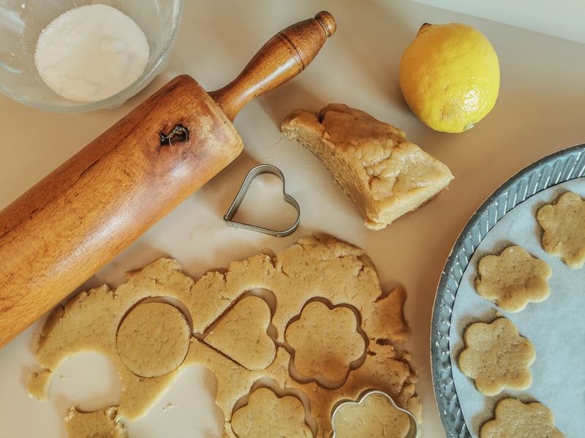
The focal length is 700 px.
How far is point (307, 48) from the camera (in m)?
0.420
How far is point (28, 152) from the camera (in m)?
0.466
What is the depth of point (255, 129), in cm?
46.3
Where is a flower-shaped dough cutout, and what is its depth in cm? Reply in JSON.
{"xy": [325, 343], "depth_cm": 43.3}
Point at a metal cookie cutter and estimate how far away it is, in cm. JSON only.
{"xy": [243, 195], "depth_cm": 45.2}
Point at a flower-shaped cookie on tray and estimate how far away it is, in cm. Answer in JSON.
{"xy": [496, 357], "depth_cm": 41.4}
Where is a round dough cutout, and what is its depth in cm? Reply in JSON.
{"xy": [153, 339], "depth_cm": 44.1}
